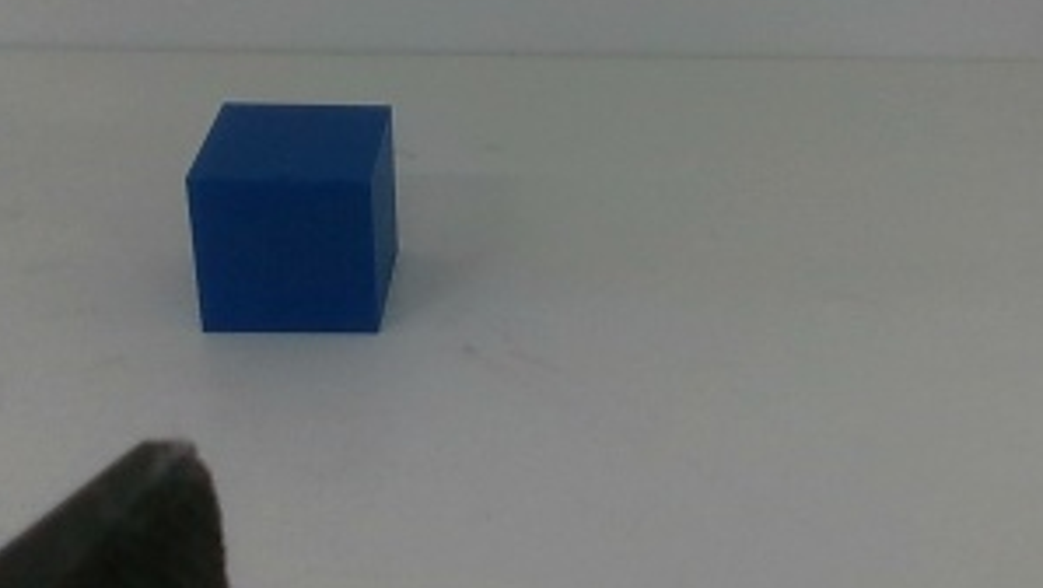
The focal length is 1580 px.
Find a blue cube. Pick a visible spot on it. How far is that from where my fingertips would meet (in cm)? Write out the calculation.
Where the fingertips would meet: pixel (715, 544), depth ≈ 11.9 cm
Blue cube: pixel (292, 211), depth ≈ 44.6 cm
Ahead = object depth - fingertip depth = 44.6 - 11.9 = 32.7 cm
Right of the fingertips ≈ -10.1 cm
Down from the fingertips ≈ -0.6 cm
Distance = √(ahead² + right² + down²) = √(32.7² + (-10.1)² + (-0.6)²) = 34.2 cm
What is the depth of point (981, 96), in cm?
64.6
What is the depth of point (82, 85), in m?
0.627
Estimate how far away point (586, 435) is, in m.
0.427
